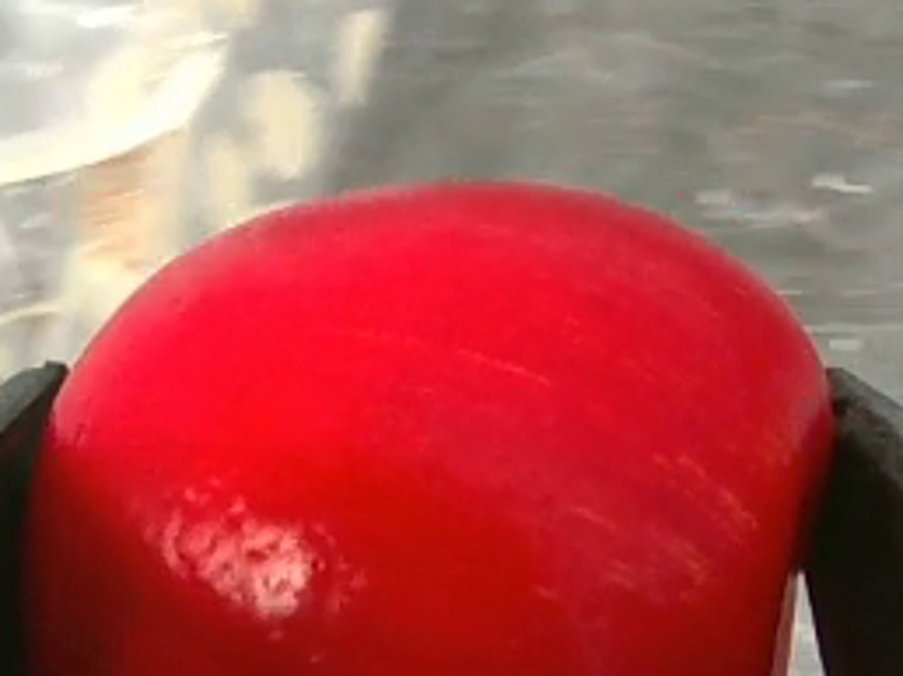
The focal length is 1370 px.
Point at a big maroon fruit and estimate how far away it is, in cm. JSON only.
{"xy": [425, 488], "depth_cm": 9.9}
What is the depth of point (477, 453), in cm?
9.9
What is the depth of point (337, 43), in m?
0.432
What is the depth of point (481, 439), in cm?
10.0
